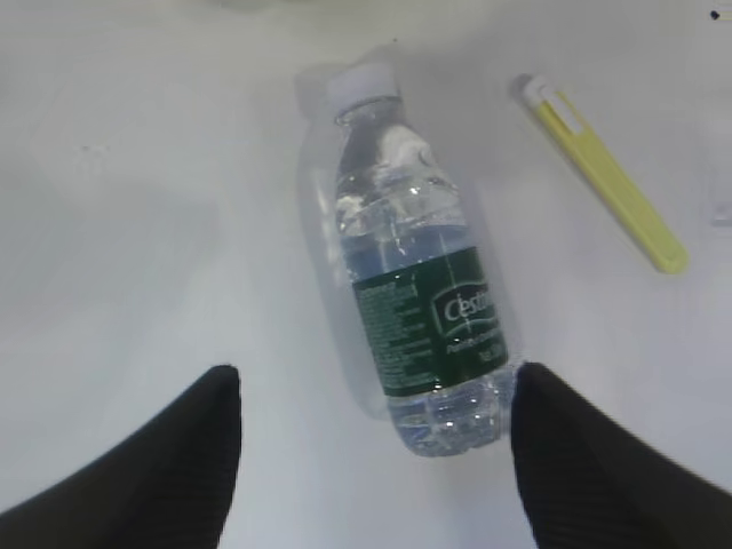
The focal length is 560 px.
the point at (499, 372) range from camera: 23.9 centimeters.
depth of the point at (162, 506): 8.0 centimeters.
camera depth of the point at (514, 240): 29.4 centimeters.
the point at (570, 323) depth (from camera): 29.4 centimeters.
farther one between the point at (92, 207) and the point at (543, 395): The point at (92, 207).
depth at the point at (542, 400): 10.0 centimeters.
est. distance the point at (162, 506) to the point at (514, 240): 24.3 centimeters.
